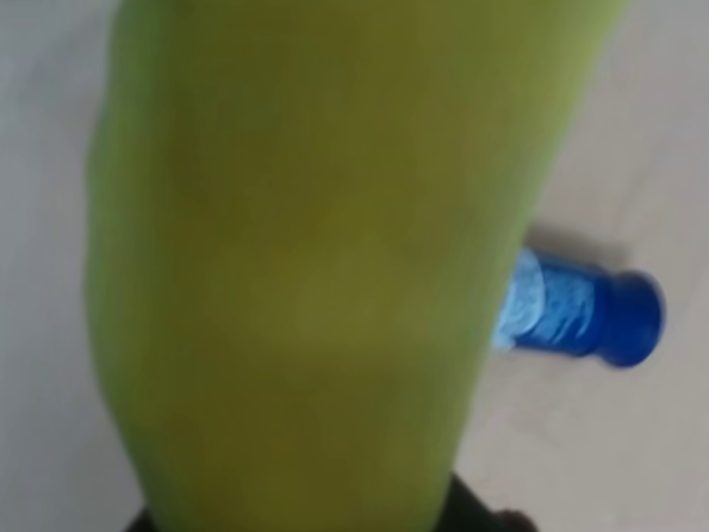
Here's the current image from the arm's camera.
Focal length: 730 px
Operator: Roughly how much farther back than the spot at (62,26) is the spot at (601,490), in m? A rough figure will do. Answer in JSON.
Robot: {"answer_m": 0.10}
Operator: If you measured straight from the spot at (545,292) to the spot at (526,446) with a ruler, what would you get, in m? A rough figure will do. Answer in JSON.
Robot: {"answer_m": 0.09}
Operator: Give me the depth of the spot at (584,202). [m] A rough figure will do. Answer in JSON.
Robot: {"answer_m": 0.39}
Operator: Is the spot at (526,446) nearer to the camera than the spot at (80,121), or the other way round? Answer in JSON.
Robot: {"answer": "spot at (80,121)"}
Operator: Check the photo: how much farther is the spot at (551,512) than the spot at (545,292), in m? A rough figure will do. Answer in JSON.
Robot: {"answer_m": 0.05}
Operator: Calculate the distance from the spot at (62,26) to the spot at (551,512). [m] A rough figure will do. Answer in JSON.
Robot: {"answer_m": 0.32}
